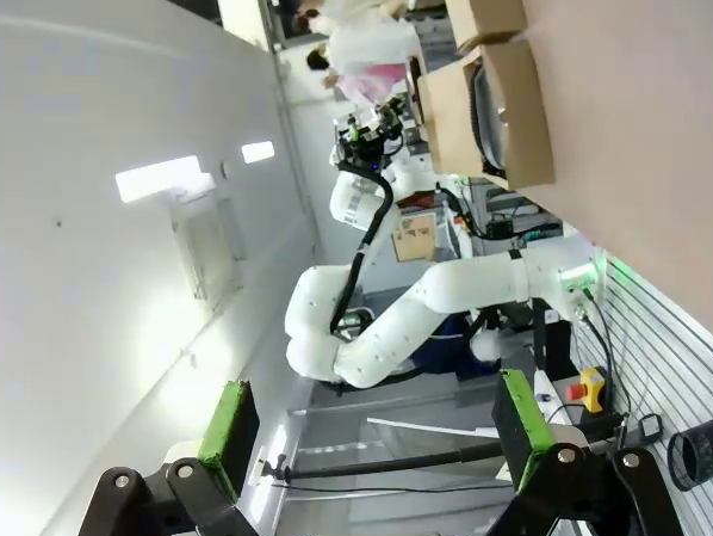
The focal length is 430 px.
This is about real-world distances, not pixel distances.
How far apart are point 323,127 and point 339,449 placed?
14.709ft

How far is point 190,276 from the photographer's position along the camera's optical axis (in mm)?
2783

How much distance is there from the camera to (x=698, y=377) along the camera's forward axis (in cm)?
48.6

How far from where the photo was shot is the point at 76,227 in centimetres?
177.1

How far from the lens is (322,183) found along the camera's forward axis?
6332mm

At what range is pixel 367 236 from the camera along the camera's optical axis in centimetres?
105.8

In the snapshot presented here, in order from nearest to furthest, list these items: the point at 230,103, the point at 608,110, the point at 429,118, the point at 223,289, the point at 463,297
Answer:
the point at 608,110, the point at 463,297, the point at 429,118, the point at 223,289, the point at 230,103

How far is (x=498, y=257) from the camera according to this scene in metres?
0.904

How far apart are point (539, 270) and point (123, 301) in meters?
2.003

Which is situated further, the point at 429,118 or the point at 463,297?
the point at 429,118

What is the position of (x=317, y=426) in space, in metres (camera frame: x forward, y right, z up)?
(4.028, -0.375, -1.545)

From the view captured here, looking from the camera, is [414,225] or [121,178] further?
[414,225]

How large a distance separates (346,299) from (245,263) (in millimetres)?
2870

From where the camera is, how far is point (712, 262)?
0.286 m

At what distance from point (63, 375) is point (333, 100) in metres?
5.512

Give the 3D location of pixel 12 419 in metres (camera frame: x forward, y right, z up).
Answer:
(1.193, -1.299, -0.567)

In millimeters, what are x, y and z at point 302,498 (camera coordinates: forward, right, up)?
(3497, -481, -2062)

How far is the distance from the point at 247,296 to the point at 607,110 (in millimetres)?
3510

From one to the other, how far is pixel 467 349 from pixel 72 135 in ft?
9.162

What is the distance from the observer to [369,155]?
97.9 cm

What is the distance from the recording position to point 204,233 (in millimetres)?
3066

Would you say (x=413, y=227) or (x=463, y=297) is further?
(x=413, y=227)

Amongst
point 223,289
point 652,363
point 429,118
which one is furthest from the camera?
point 223,289
